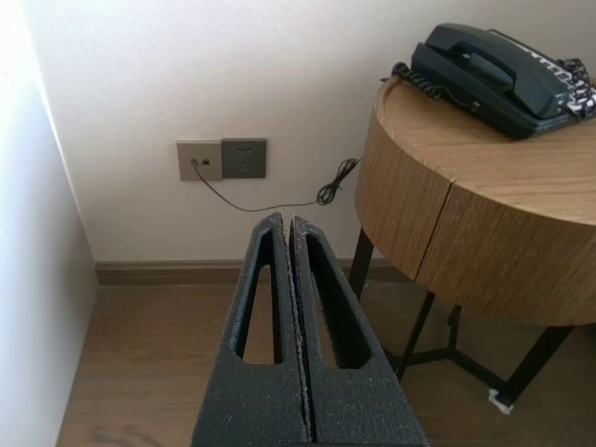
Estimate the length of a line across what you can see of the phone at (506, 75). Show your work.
Actual size ≈ 9.7 cm
Edge pixels: (489, 123), (518, 42)
Size in the image = sqrt((518 - 489)^2 + (123 - 42)^2) = 86 px
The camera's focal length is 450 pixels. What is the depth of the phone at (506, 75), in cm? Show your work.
Distance from the camera = focal length * actual size / size in the image = 450 * 9.7 / 86 = 50.8 cm
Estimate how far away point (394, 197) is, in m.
0.532
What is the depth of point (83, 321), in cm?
108.5
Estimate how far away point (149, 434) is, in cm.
93.7
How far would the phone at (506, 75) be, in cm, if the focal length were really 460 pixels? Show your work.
Distance from the camera = focal length * actual size / size in the image = 460 * 9.7 / 86 = 51.9 cm
